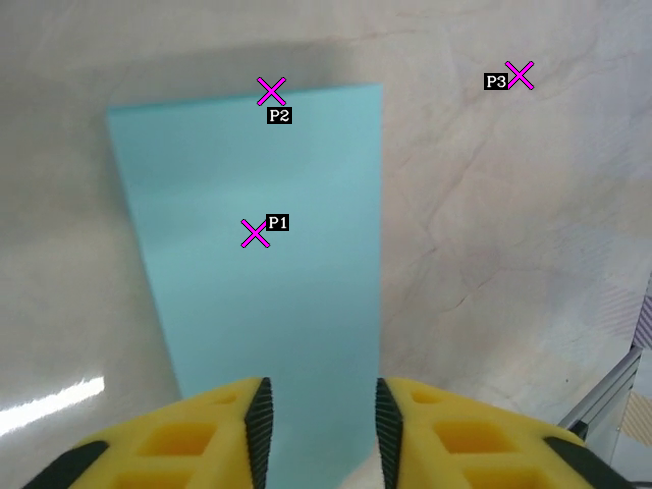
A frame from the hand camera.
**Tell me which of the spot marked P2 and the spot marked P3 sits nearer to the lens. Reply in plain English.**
The spot marked P2 is the nearer one.

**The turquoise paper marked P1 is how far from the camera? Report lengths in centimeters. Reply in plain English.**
About 13.8 centimeters from the camera.

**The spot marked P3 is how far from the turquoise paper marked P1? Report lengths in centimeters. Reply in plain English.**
Looks like 19.1 centimeters.

